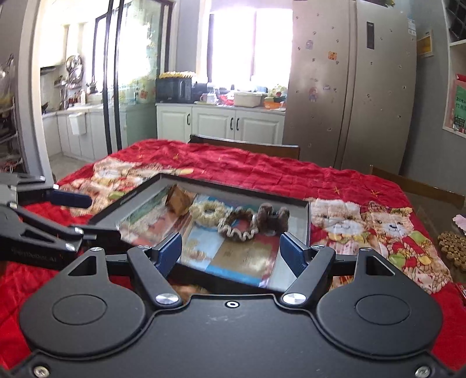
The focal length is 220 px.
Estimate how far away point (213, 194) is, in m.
0.43
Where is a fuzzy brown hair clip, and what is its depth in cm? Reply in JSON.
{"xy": [269, 219], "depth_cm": 32.5}
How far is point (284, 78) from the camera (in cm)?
196.0
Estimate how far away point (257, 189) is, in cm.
48.8
